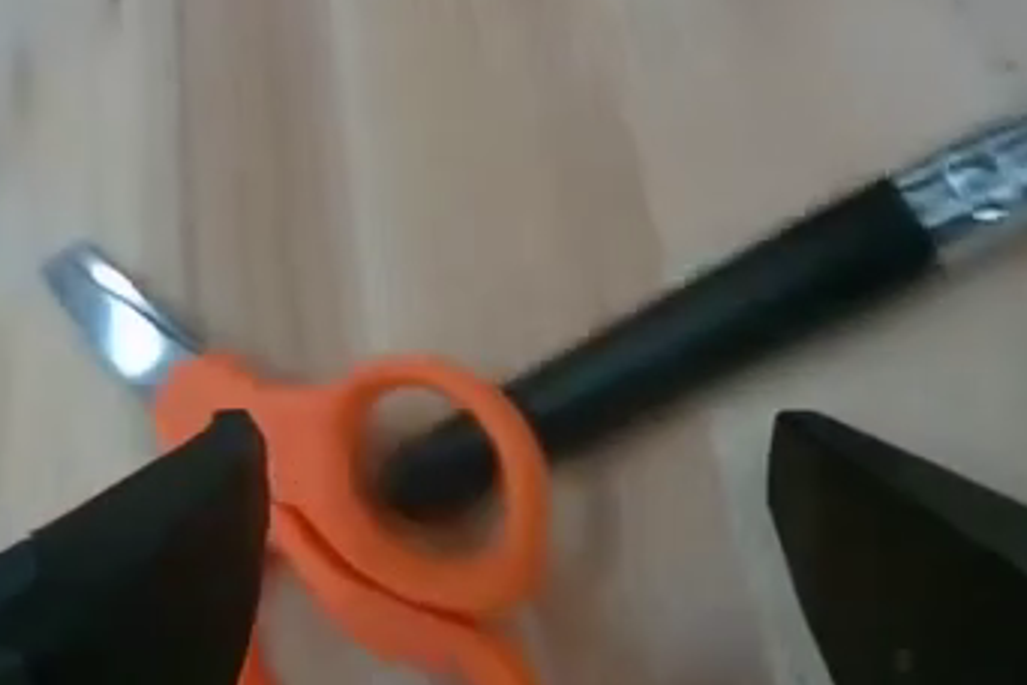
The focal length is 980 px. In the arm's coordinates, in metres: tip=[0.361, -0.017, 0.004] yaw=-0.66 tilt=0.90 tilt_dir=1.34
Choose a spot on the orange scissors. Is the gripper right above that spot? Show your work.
Orange scissors: at (370, 533)
Going straight down, the gripper lands at: (578, 478)
Offset right in the picture: about -0.026 m
Offset up in the picture: about -0.006 m
Picture right, in the arm's axes = (cos(yaw), sin(yaw)) = (cos(-0.66), sin(-0.66)) = (0.790, -0.613)
Picture up, in the arm's axes = (-sin(yaw), cos(yaw)) = (0.613, 0.790)
Move = offset right * picture right + offset up * picture up = -0.026 * (0.790, -0.613) + (-0.006) * (0.613, 0.790) = (-0.024, 0.011) m
Target = tip + move = (0.361, -0.017) + (-0.024, 0.011) = (0.337, -0.006) m
Length of the move = sqrt((-0.024)^2 + 0.011^2) = 0.026 m
Lined up (within 0.02 m)? 0.026 >= 0.02, so no
